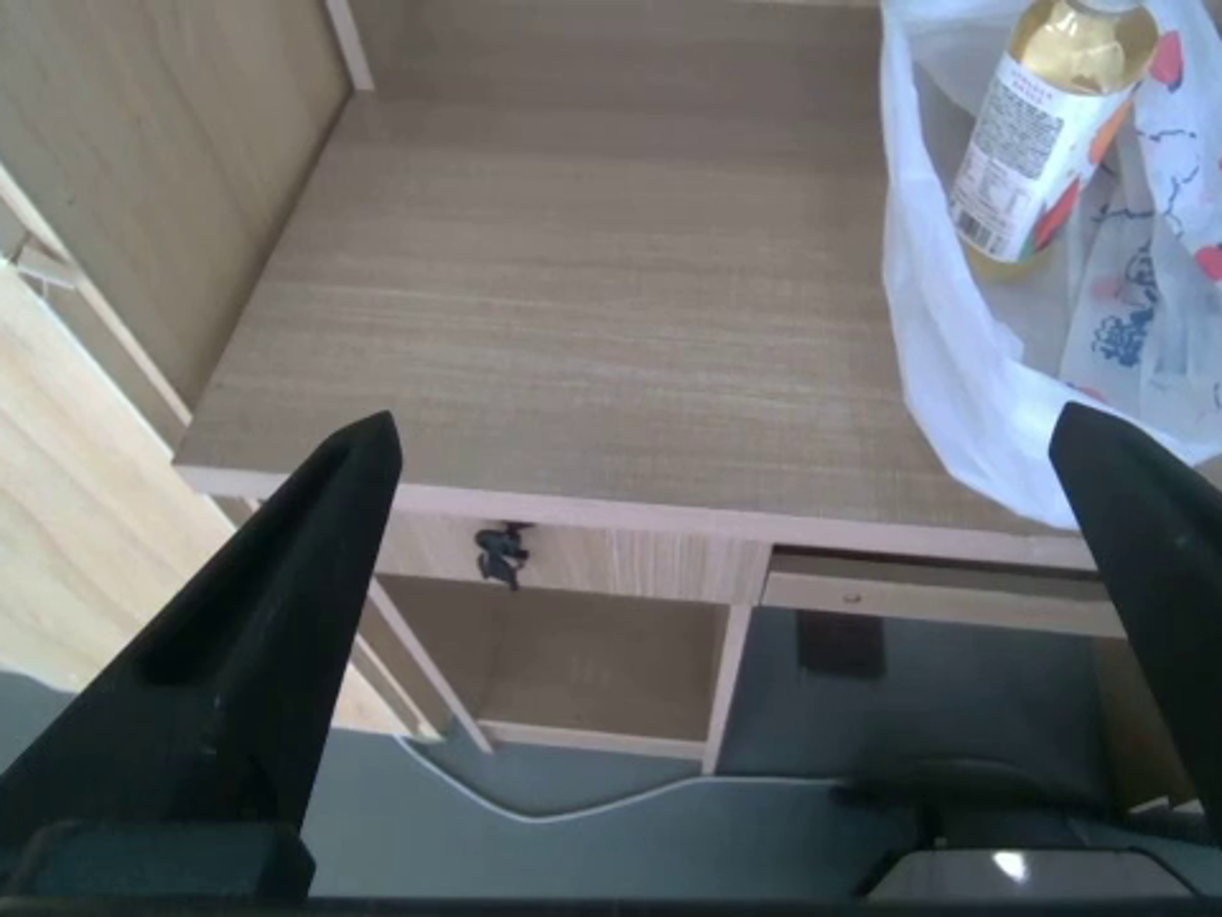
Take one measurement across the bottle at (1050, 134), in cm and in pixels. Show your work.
Physical size ~ 6.6 cm
Endpoints: (983, 105), (1100, 157)
Apparent size = sqrt((1100 - 983)**2 + (157 - 105)**2) = 128 px
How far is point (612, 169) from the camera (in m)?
0.559
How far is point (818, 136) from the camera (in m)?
0.581
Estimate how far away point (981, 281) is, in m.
0.505
